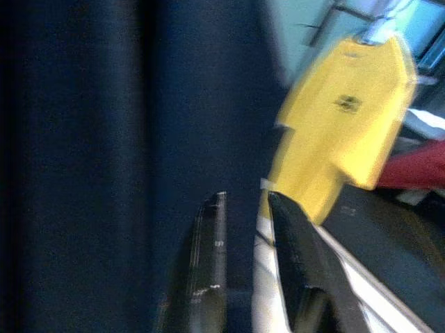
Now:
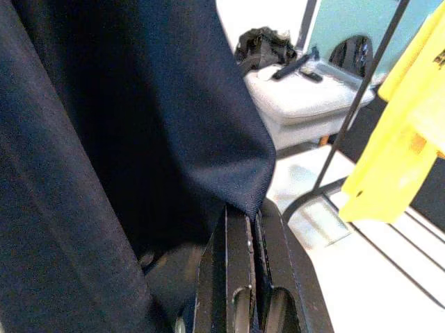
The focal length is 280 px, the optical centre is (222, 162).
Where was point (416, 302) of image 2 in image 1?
hidden
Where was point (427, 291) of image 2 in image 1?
hidden
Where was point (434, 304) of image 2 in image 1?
hidden
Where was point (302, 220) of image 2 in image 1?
hidden
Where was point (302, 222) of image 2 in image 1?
hidden
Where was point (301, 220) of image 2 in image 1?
hidden
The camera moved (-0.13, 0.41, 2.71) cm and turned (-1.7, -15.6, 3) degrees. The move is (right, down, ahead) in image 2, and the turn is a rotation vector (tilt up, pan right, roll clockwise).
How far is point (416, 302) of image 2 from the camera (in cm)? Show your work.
Match in image 1: hidden, so can't triangulate
Depth ~ 79.3 cm
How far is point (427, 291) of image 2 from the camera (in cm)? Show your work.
Match in image 1: hidden, so can't triangulate
Depth ~ 81.5 cm
